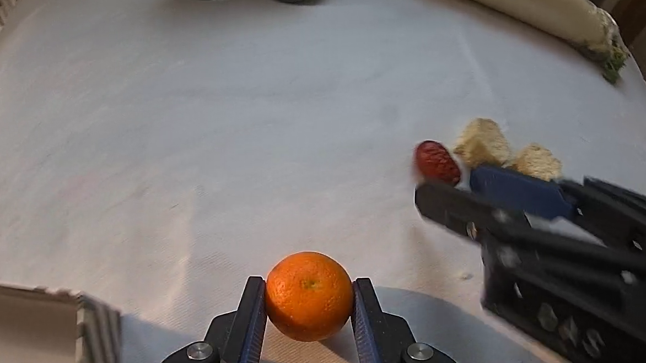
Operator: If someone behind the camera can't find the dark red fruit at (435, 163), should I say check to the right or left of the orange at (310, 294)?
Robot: Right
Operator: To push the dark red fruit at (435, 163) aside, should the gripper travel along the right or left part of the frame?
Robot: Right
